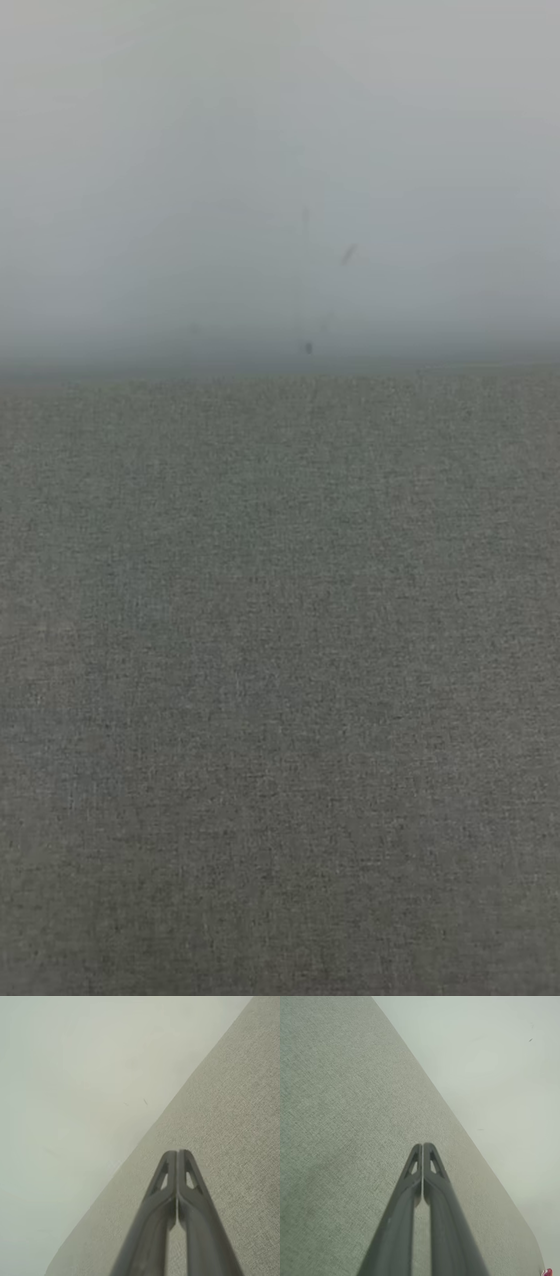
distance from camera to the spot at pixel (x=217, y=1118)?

around 0.312 meters

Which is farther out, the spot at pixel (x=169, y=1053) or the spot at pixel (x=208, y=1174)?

the spot at pixel (x=169, y=1053)

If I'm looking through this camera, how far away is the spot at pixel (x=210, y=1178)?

around 0.256 meters

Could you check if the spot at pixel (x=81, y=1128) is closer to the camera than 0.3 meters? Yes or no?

no

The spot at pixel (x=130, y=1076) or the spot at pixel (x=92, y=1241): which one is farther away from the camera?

the spot at pixel (x=130, y=1076)

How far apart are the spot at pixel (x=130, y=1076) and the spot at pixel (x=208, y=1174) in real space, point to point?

around 0.399 meters

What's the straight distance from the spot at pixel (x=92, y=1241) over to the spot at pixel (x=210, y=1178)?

around 0.313 meters

